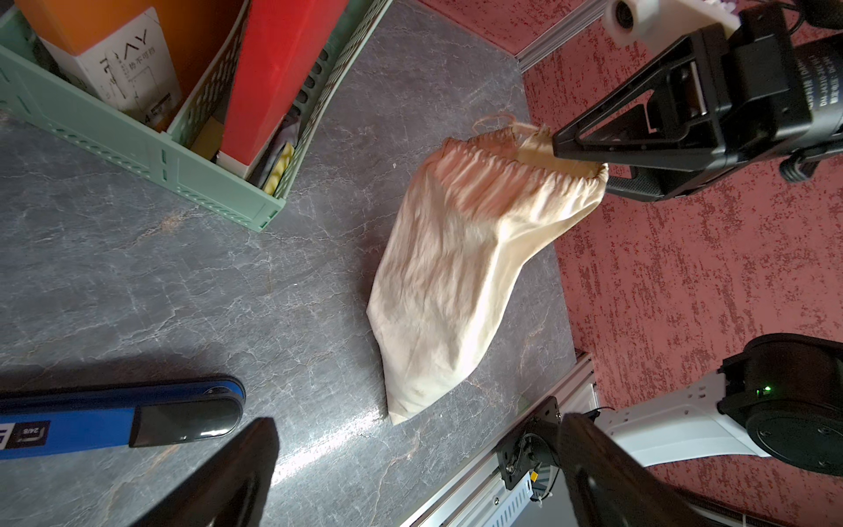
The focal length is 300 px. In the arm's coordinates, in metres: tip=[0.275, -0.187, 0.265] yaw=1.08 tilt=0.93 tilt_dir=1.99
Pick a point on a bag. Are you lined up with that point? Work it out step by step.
Bag: at (493, 198)
Going straight down, the gripper lands at: (251, 364)
Error right in the picture ≈ 0.093 m
Error up in the picture ≈ 0.112 m
Picture right, in the arm's axes = (cos(yaw), sin(yaw)) = (cos(1.08), sin(1.08)) = (0.471, 0.882)
Picture up, in the arm's axes = (-sin(yaw), cos(yaw)) = (-0.882, 0.471)
Move = error right × picture right + error up × picture up = 0.093 × (0.471, 0.882) + 0.112 × (-0.882, 0.471) = (-0.055, 0.135) m
Target = tip + move = (0.275, -0.187) + (-0.055, 0.135) = (0.220, -0.052) m
Distance to move = √((-0.055)² + 0.135²) = 0.146 m
Lined up (within 0.02 m)? 0.146 ≥ 0.02, so no
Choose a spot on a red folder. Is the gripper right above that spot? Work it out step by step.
Red folder: at (288, 30)
Going straight down, the gripper lands at: (251, 364)
Error right in the picture ≈ -0.045 m (as if seen from straight overhead; perspective puts the point's pixel right of the landing spot)
Error up in the picture ≈ 0.139 m
Picture right, in the arm's axes = (cos(yaw), sin(yaw)) = (cos(1.08), sin(1.08)) = (0.471, 0.882)
Picture up, in the arm's axes = (-sin(yaw), cos(yaw)) = (-0.882, 0.471)
Move = error right × picture right + error up × picture up = -0.045 × (0.471, 0.882) + 0.139 × (-0.882, 0.471) = (-0.144, 0.026) m
Target = tip + move = (0.275, -0.187) + (-0.144, 0.026) = (0.131, -0.161) m
Distance to move = √((-0.144)² + 0.026²) = 0.146 m
Lined up (within 0.02 m)? 0.146 ≥ 0.02, so no
